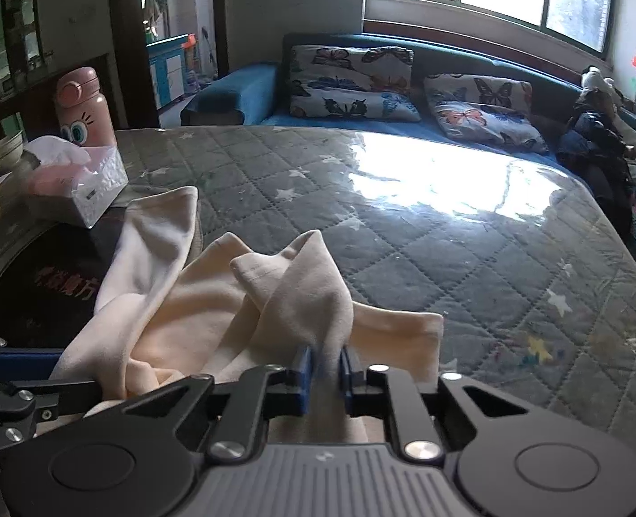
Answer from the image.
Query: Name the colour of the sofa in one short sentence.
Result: The sofa is blue.
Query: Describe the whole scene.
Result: A black gripper holds a piece of cream fabric over a table with a shiny grey quilted-pattern cover decorated with stars. A pink bottle and a pack of tissues sit at the left side of the table. Behind it is a blue sofa with butterfly-patterned cushions beneath a window.
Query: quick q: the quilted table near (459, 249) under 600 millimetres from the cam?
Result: yep
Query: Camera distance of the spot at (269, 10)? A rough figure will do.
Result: 1460 millimetres from the camera.
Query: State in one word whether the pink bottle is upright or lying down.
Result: Upright
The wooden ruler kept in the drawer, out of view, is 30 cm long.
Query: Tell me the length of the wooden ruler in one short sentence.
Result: The wooden ruler is 30 cm long.
